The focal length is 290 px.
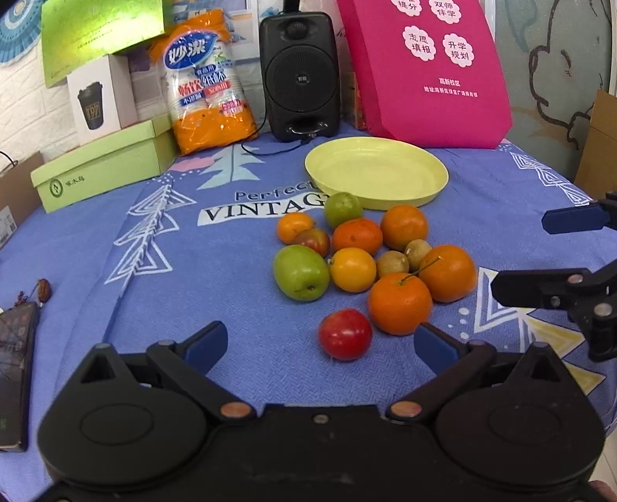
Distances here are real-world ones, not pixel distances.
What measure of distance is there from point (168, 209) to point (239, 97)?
25.6 cm

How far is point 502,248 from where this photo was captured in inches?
9.18

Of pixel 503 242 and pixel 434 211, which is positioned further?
pixel 434 211

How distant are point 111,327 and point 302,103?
42.2 centimetres

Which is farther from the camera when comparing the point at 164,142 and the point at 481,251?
the point at 164,142

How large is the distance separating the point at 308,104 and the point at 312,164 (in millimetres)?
153

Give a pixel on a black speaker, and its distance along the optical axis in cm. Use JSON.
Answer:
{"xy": [299, 70], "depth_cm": 41.0}

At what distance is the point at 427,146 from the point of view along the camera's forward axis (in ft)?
1.415

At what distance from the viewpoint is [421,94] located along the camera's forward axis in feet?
1.296

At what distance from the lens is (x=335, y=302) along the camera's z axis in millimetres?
212

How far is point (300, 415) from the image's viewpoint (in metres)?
0.058

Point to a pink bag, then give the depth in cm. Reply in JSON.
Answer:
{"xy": [426, 66], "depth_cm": 38.7}

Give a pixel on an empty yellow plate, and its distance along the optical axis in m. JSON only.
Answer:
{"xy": [376, 171], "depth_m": 0.375}

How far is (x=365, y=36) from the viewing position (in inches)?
13.99

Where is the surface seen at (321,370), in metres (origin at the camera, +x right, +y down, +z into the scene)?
(0.008, 0.072, 0.167)

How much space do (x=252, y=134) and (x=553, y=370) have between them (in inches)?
20.65

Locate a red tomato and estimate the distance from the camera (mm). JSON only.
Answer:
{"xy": [345, 334], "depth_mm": 160}

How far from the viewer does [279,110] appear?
1.471 ft

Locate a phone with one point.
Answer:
(12, 364)

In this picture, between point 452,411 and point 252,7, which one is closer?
point 452,411

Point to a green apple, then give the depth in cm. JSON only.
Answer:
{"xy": [301, 272], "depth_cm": 20.4}

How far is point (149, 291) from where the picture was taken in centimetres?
22.8

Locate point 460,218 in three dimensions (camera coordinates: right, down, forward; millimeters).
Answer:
(164, -35, 285)
